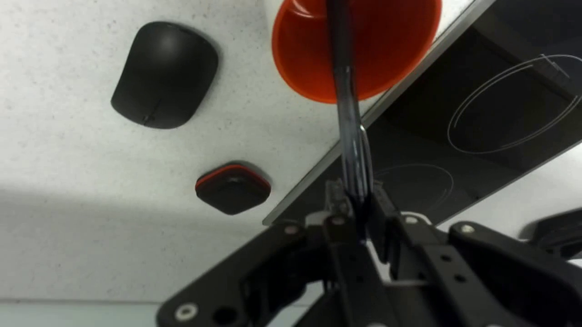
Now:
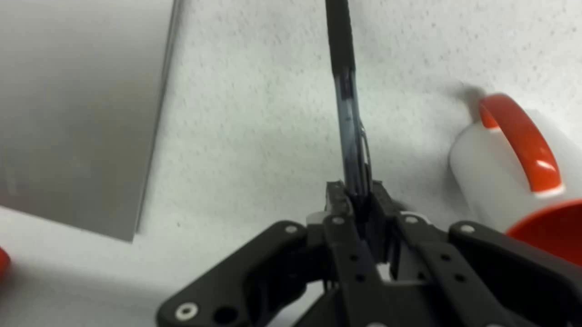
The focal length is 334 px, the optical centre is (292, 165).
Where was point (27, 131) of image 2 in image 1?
out of view
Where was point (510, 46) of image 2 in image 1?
out of view
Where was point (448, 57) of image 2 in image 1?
out of view
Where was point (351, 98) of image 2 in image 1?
moved
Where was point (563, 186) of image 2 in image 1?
out of view
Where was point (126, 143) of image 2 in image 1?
out of view
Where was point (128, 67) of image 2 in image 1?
out of view
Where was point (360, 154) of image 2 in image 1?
moved
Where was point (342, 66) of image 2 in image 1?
moved
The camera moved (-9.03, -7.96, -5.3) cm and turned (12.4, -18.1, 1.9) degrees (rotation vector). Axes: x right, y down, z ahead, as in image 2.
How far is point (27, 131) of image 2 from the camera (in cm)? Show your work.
Match in image 1: out of view, so can't triangulate
Depth by eye ≈ 29.7 cm
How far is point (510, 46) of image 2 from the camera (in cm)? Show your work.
Match in image 1: out of view, so can't triangulate
Depth by eye ≈ 22.9 cm
